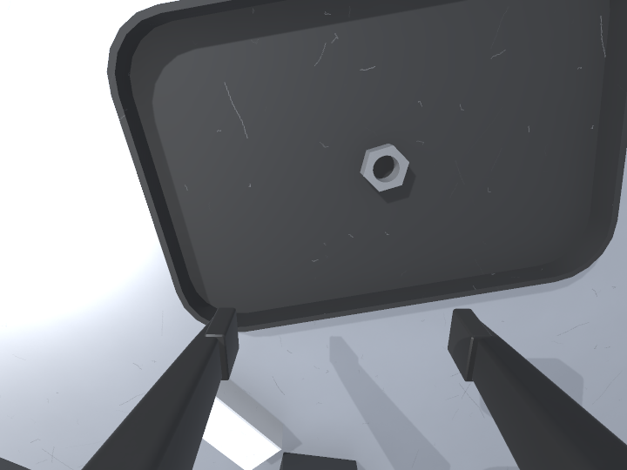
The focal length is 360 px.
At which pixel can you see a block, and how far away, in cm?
(242,427), 21.0 cm

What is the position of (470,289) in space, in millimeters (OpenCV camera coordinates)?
(82, 28, 189)

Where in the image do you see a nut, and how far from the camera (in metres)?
(395, 173), 0.174 metres

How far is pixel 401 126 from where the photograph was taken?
6.82 inches

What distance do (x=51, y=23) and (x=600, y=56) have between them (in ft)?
0.80

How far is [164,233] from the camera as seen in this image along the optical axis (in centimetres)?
17.3

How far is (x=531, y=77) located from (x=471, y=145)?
1.54 inches

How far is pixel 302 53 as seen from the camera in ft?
0.53

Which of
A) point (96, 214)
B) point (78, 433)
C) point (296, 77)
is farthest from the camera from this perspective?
point (78, 433)

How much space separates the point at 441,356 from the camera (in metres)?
0.22

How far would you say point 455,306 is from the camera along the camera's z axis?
21.1cm

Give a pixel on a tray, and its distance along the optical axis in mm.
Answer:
[343, 83], 166 mm

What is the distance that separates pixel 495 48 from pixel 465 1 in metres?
0.03

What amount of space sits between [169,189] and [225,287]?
0.196 ft

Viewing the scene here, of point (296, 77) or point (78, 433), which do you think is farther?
point (78, 433)

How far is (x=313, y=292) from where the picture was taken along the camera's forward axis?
7.93 inches

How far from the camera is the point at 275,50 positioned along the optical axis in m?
0.16

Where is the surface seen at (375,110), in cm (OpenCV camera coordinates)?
(2.9, -5.9, 17.0)

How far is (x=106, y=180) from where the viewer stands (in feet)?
0.59

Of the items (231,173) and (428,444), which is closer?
(231,173)
